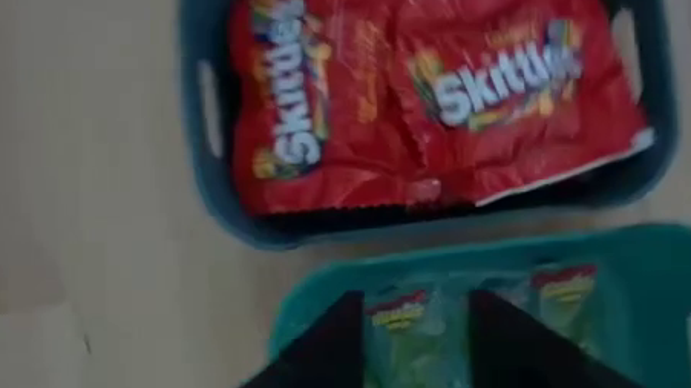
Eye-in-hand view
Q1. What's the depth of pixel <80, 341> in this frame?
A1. around 20.9 cm

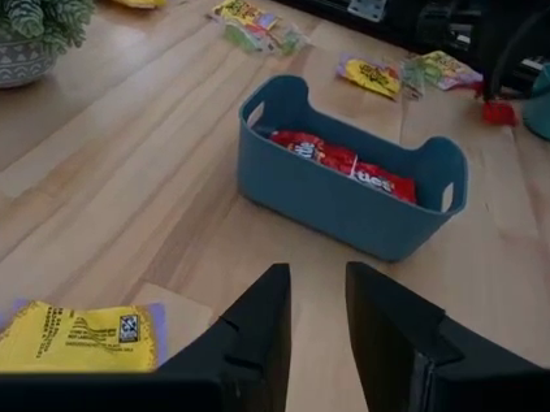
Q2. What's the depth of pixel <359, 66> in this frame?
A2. around 51.4 cm

